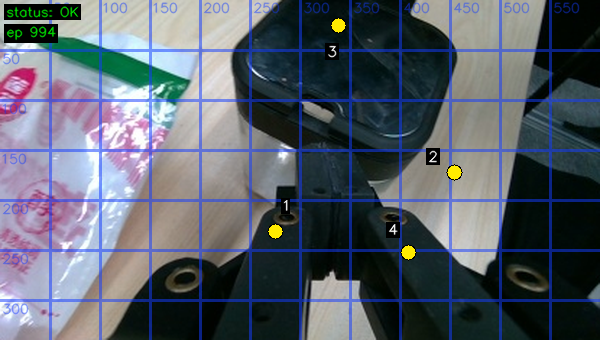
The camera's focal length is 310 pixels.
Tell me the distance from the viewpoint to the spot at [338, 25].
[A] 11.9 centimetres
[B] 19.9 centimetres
[A]
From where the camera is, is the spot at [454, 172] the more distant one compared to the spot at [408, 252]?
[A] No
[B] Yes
[B]
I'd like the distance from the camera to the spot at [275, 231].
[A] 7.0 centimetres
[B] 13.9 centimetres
[A]
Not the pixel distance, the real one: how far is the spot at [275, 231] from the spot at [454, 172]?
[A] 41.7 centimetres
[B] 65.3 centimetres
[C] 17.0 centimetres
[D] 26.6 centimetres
[C]
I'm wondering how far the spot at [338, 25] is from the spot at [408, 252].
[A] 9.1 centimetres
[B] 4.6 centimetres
[A]
